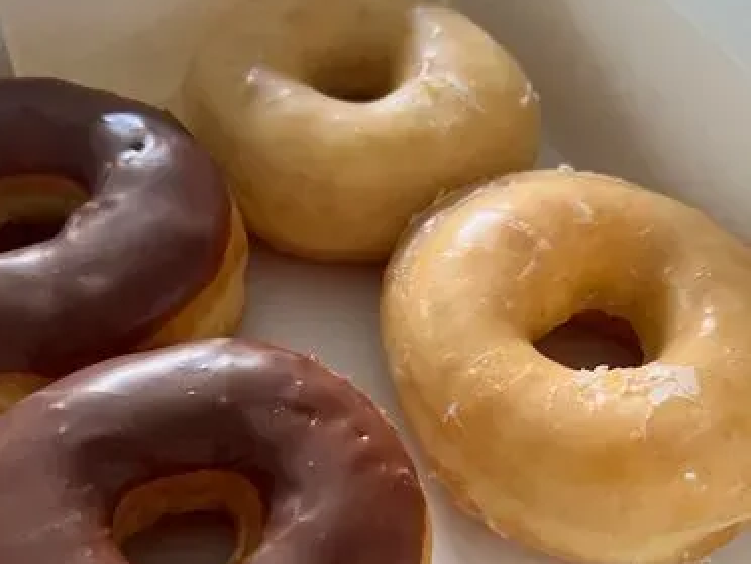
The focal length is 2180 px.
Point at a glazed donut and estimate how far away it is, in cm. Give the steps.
Pixel: (352, 114)
Opposite edges: (186, 110), (538, 118)
Apparent size = √((538 - 186)² + (118 - 110)²) = 352 px
True size ≈ 8.2 cm
Depth = focal length · true size / apparent size = 2180 · 8.2 / 352 = 50.8 cm
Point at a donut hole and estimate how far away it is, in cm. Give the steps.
Pixel: (188, 526)
Opposite edges: (116, 540), (261, 510)
Apparent size = √((261 - 116)² + (540 - 510)²) = 148 px
True size ≈ 3.1 cm
Depth = focal length · true size / apparent size = 2180 · 3.1 / 148 = 45.7 cm
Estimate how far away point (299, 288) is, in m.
0.521
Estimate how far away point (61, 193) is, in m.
0.504
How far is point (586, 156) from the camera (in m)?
0.544
